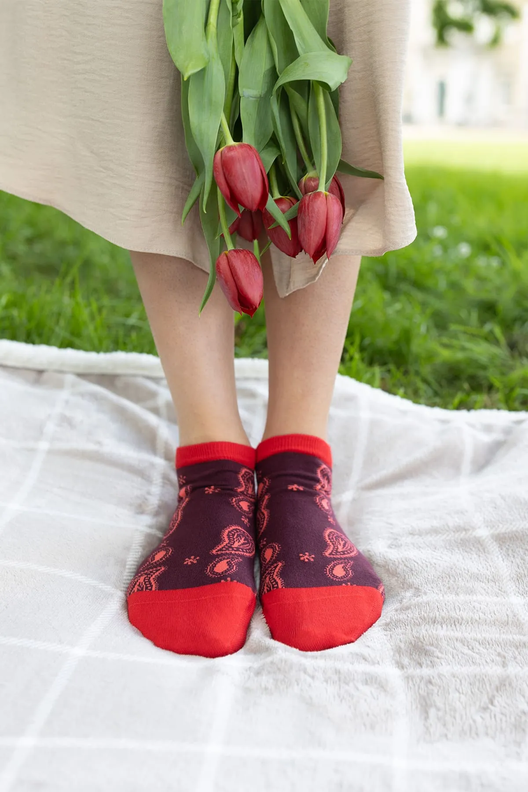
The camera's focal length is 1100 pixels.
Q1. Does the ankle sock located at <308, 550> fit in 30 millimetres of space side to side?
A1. no

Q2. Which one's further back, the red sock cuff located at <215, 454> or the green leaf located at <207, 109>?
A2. the red sock cuff

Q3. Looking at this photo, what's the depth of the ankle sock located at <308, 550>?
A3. 882 millimetres

